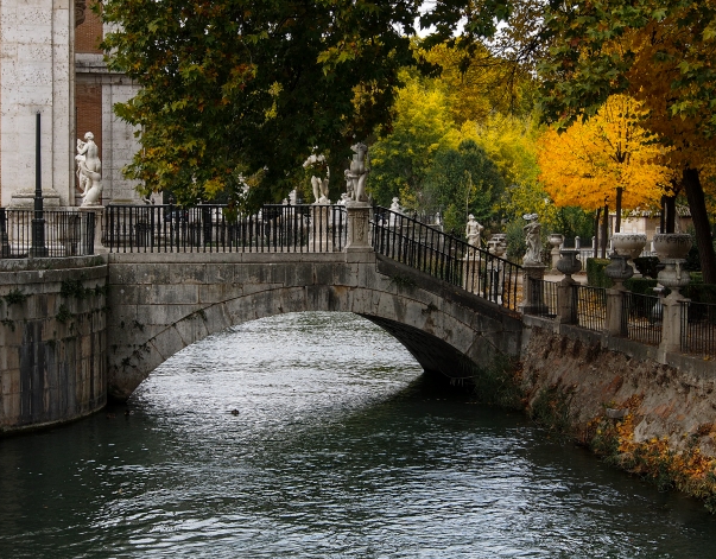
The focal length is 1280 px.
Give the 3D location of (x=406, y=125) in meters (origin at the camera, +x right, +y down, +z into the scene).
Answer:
(1.85, -5.86, 48.53)

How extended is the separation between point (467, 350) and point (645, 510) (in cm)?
751

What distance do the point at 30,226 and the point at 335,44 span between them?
8262 millimetres

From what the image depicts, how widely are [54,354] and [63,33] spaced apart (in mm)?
7092

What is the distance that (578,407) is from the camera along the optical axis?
1804cm

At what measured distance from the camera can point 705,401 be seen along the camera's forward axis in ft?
47.8

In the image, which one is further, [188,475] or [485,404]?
[485,404]

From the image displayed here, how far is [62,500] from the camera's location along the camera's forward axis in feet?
48.9

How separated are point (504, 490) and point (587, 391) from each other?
3.25m

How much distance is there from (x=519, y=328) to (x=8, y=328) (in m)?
8.32

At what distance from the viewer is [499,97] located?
22.3 meters

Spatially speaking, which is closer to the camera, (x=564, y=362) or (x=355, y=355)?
(x=564, y=362)

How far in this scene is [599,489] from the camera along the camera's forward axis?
1508 cm

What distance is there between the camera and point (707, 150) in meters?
18.2

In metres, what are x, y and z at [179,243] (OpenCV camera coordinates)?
(-2.90, -0.58, 20.80)

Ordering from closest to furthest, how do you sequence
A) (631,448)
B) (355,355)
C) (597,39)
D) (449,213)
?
(597,39) → (631,448) → (355,355) → (449,213)

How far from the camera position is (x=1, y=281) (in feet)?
58.9

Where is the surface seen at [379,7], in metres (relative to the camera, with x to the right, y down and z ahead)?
(0.25, -3.13, 14.71)

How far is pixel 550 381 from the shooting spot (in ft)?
64.1

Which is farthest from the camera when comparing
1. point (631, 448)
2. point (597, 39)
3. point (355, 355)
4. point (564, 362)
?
point (355, 355)

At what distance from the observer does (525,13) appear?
65.3 feet

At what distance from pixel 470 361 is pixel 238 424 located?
14.8 ft

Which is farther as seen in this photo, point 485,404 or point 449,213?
point 449,213
